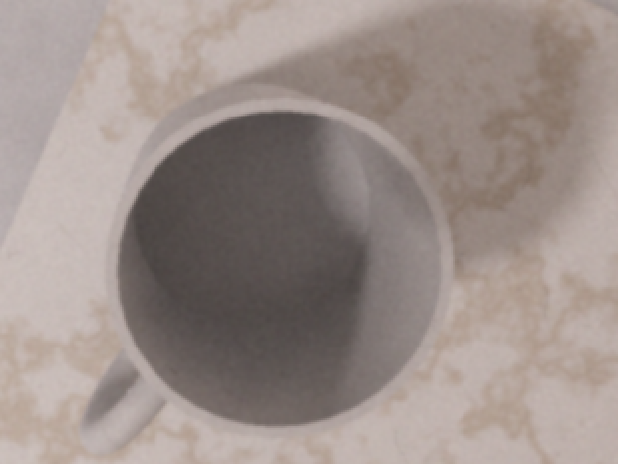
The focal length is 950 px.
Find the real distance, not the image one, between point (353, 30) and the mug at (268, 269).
Somewhere around 85 millimetres.

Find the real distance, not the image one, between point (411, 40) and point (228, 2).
Somewhere around 62 millimetres.

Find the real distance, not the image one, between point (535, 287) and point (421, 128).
Somewhere around 69 millimetres.

